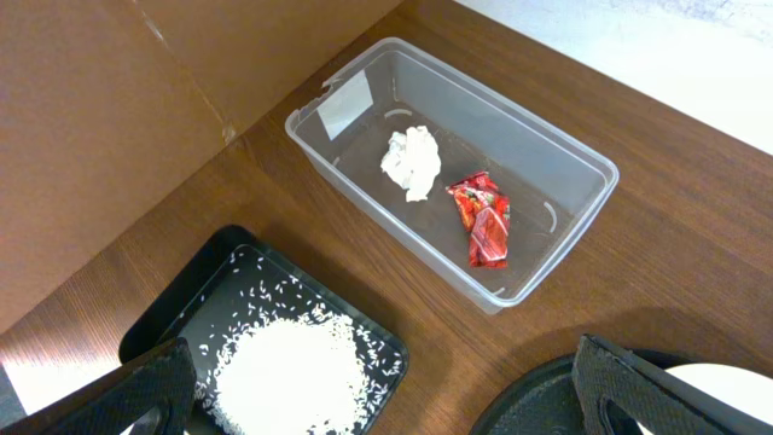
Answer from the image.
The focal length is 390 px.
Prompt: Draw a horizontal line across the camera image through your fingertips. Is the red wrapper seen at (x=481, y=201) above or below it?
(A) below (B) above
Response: (B) above

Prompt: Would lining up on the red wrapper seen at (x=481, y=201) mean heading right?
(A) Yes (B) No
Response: (A) Yes

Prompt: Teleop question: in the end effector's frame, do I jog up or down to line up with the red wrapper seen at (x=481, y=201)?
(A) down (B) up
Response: (A) down

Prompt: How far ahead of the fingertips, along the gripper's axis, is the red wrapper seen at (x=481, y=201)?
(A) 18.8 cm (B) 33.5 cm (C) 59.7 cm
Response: (B) 33.5 cm

